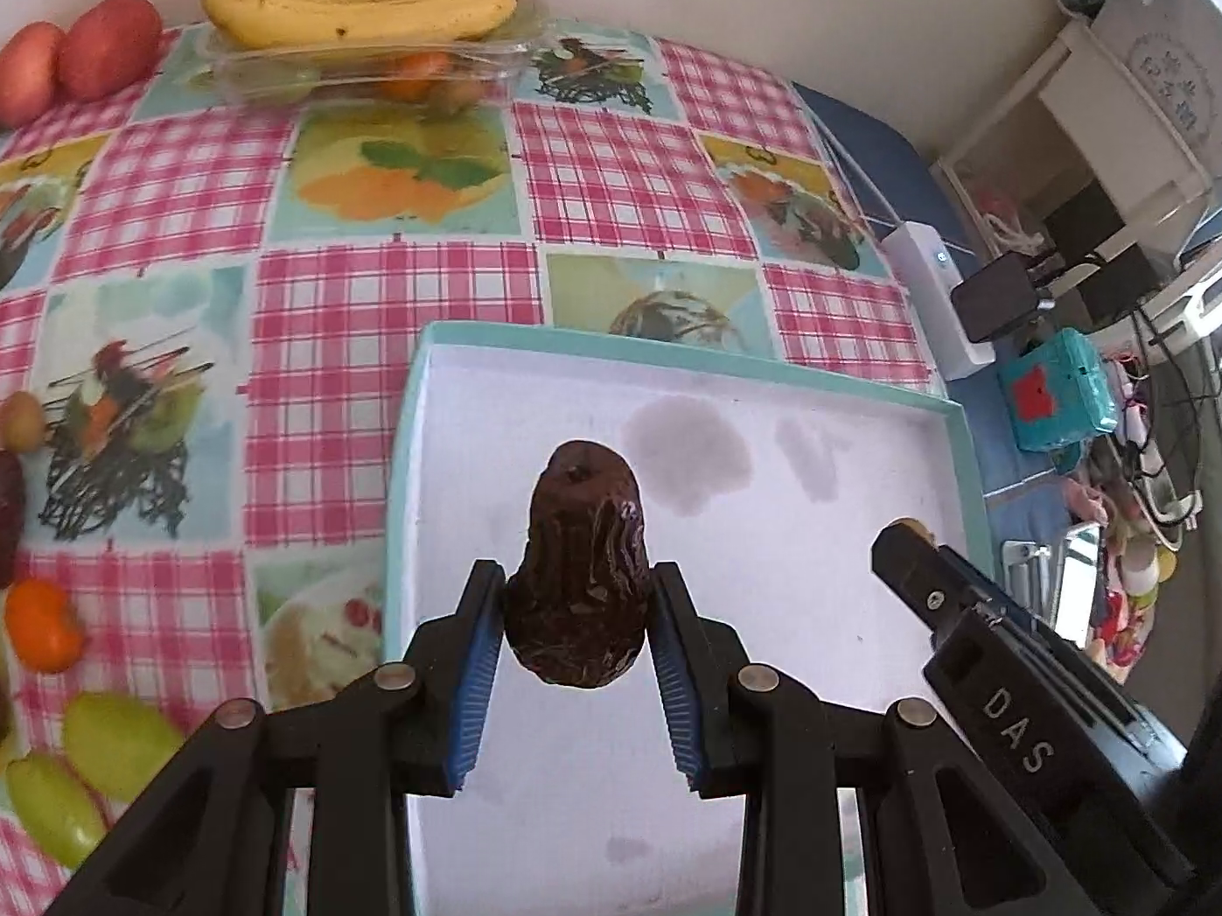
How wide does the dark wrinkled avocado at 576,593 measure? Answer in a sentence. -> The estimated width of the dark wrinkled avocado at 576,593 is 25 millimeters.
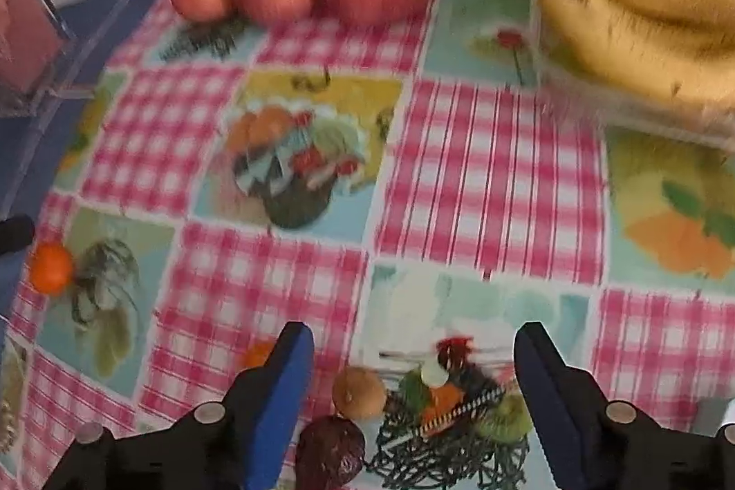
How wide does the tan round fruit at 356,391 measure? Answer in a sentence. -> The estimated width of the tan round fruit at 356,391 is 25 millimeters.
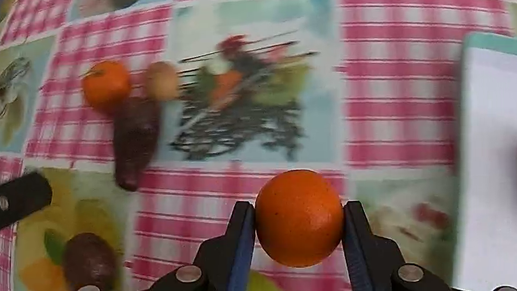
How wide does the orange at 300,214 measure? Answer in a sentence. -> The estimated width of the orange at 300,214 is 30 millimeters.
